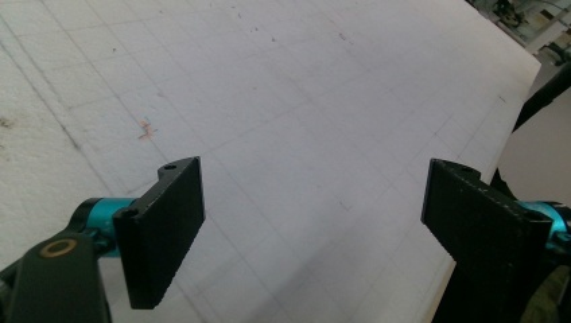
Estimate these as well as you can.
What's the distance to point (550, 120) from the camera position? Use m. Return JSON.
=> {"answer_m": 2.091}
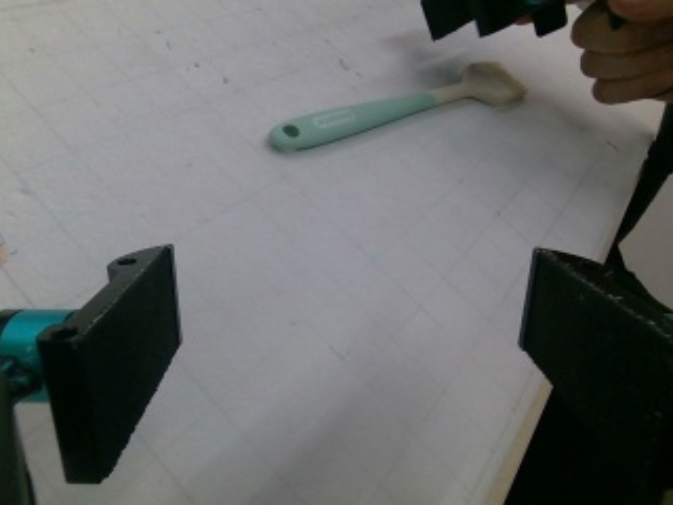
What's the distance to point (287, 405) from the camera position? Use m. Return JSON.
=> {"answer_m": 0.129}
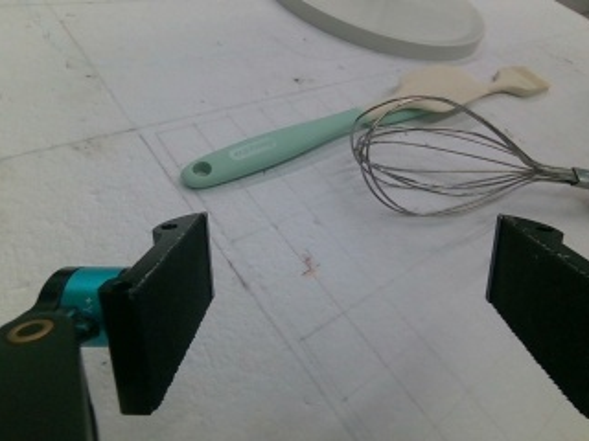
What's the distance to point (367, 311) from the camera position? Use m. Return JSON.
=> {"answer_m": 0.150}
